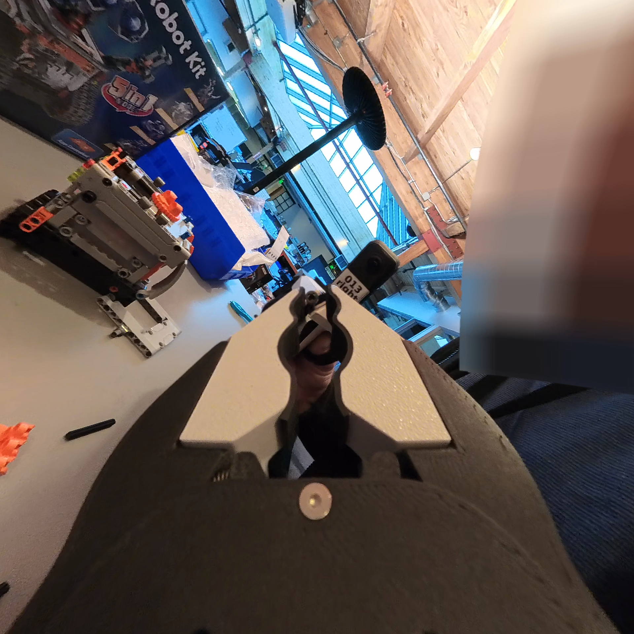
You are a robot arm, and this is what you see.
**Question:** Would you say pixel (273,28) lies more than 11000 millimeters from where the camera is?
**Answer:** No.

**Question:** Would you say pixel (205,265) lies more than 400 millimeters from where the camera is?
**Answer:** Yes.

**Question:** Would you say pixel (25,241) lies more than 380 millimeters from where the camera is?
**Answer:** No.

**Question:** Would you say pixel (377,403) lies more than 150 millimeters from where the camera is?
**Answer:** No.

